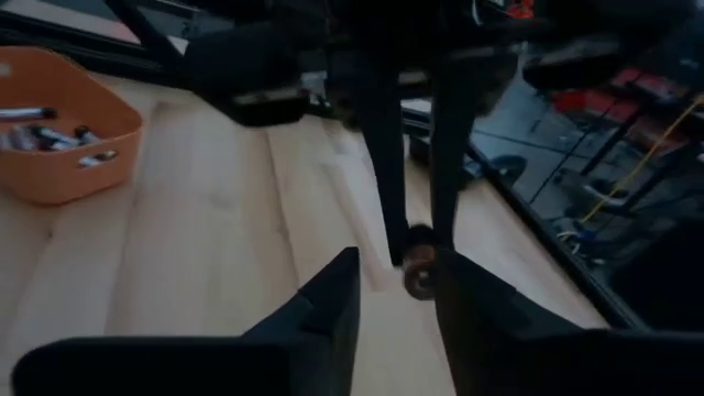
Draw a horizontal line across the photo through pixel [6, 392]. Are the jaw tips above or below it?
Above.
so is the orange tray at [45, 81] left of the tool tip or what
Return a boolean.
True
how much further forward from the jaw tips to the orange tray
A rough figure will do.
10 in.
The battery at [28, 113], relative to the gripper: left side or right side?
Left.
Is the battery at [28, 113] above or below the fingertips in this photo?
Above.
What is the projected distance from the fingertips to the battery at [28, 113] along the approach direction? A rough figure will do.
10 in.
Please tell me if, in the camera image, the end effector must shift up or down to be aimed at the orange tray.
Up.
